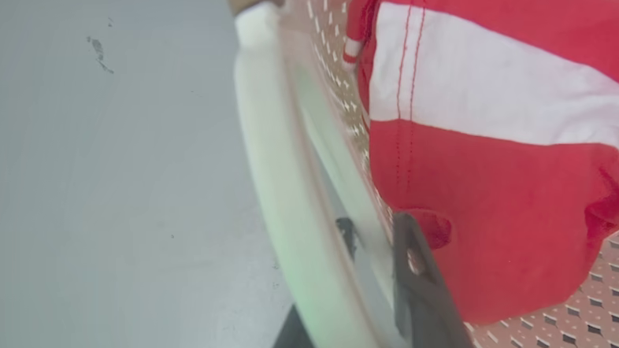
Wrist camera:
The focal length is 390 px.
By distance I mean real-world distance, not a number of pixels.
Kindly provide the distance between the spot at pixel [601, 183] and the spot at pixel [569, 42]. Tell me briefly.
Straight line: 6.7 centimeters.

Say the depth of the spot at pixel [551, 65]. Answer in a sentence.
It's 14.6 centimeters away.

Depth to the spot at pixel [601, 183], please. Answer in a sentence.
That's 15.7 centimeters.

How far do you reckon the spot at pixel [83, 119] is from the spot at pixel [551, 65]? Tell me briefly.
46.0 centimeters

